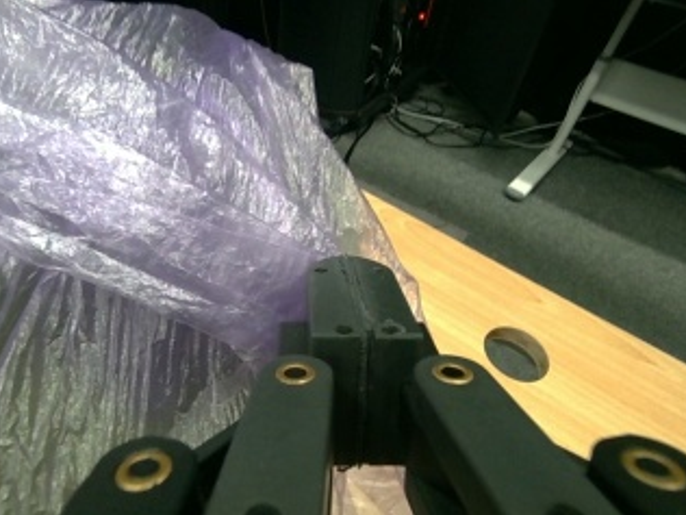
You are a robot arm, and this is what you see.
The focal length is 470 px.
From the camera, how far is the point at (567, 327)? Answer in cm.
40 cm.
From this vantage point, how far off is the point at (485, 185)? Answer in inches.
66 in.
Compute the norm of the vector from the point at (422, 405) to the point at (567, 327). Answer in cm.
38 cm.
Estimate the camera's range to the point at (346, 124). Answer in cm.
174 cm.
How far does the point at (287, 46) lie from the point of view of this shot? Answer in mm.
1530 mm.
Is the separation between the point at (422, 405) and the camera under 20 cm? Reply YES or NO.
YES.
